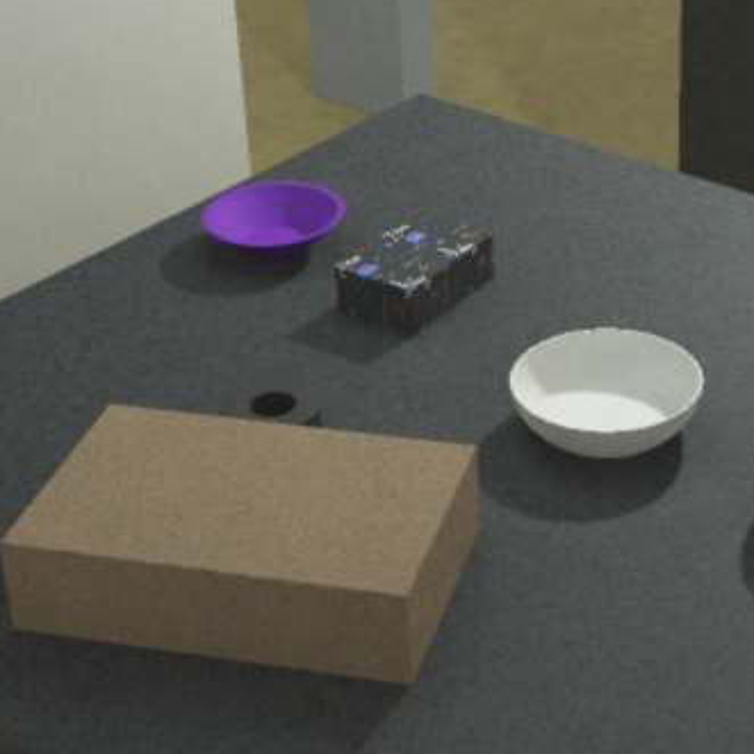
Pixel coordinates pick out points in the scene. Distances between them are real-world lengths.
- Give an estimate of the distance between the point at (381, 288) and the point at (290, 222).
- 18 centimeters.
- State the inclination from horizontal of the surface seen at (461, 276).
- 90°.
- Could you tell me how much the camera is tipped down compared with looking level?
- 32°.
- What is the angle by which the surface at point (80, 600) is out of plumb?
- 0°.
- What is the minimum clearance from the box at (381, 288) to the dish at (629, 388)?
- 12 centimeters.
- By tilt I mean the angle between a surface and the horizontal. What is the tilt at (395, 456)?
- 0°.
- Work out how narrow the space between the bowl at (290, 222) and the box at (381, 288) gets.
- 5 centimeters.
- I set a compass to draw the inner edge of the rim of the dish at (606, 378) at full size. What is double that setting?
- 13 centimeters.
